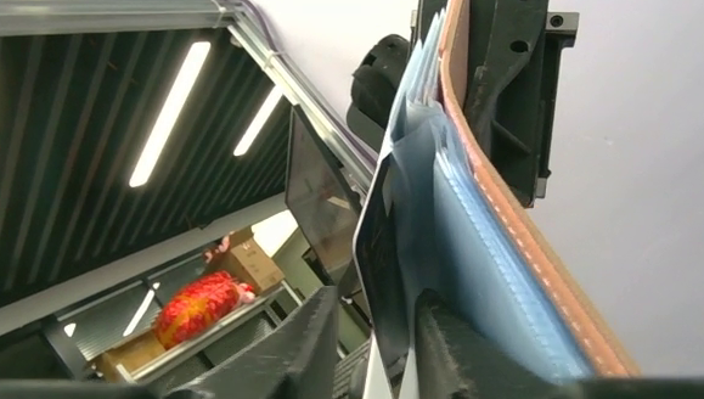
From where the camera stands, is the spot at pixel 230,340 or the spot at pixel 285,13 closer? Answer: spot at pixel 285,13
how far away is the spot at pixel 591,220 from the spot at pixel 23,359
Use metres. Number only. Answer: 4.0
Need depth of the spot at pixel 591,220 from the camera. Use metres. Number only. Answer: 0.6
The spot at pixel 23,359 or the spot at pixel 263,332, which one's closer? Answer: spot at pixel 23,359
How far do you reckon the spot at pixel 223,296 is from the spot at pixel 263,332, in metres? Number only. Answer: 0.6
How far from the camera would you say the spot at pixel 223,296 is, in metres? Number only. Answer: 4.0
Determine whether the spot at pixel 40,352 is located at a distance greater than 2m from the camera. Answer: yes
